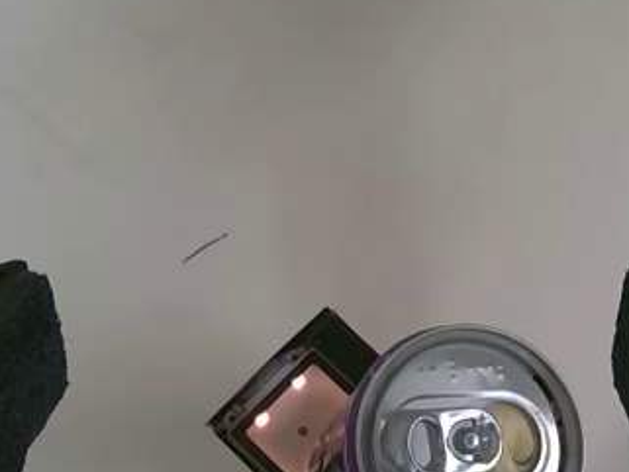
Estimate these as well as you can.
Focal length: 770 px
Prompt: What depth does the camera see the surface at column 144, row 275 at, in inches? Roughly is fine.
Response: 13 in

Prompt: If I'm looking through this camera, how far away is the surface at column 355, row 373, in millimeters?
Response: 331 mm

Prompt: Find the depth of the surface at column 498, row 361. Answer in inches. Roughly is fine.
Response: 7 in

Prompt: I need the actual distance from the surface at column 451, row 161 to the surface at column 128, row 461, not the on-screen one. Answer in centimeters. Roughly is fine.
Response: 20 cm

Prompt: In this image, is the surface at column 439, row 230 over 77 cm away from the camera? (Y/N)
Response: N

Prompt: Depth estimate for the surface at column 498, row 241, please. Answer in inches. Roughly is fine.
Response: 14 in

